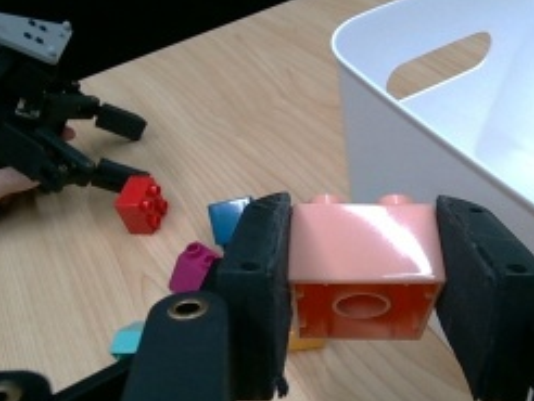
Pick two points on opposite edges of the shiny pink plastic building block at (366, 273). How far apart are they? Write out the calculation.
Physical span ≈ 3.4 cm
Edges: (364, 205), (368, 339)
Span in pixels = √((368 − 364)² + (339 − 205)²) = 134 px
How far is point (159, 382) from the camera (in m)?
0.056
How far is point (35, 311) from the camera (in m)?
0.317
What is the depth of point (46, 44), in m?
0.319
